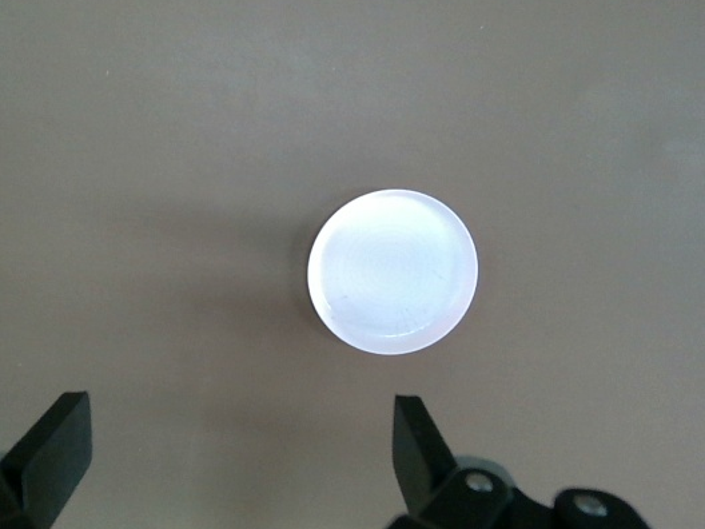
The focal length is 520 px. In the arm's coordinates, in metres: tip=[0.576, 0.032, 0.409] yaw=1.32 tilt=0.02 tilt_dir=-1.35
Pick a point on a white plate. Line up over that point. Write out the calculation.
White plate: at (391, 267)
Where the gripper would land: (273, 227)
Gap right in the picture: about 0.131 m
Gap up in the picture: about -0.046 m
Picture right, in the arm's axes = (cos(yaw), sin(yaw)) = (cos(1.32), sin(1.32)) = (0.248, 0.969)
Picture up, in the arm's axes = (-sin(yaw), cos(yaw)) = (-0.969, 0.248)
Move = gap right * picture right + gap up * picture up = 0.131 * (0.248, 0.969) + (-0.046) * (-0.969, 0.248) = (0.077, 0.116) m
Goal = tip + move = (0.576, 0.032) + (0.077, 0.116) = (0.653, 0.148) m
Length of the move = sqrt(0.077^2 + 0.116^2) = 0.139 m
Lined up before the move (within 0.02 m)? 0.139 >= 0.02, so no
